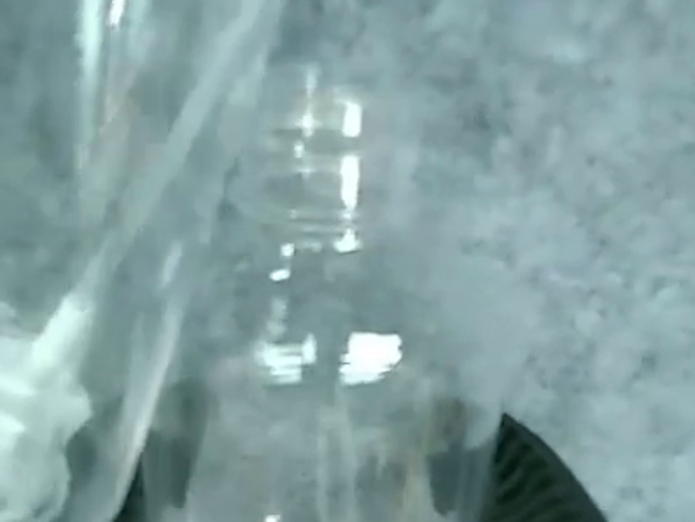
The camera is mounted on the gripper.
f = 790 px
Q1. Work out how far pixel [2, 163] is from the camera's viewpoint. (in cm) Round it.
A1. About 11 cm

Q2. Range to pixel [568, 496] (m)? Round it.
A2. About 0.11 m

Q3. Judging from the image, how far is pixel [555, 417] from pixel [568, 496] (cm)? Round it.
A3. About 2 cm

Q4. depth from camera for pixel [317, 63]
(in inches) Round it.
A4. About 4 in

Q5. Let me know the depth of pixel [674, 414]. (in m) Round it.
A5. About 0.13 m

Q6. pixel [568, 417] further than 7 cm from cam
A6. Yes

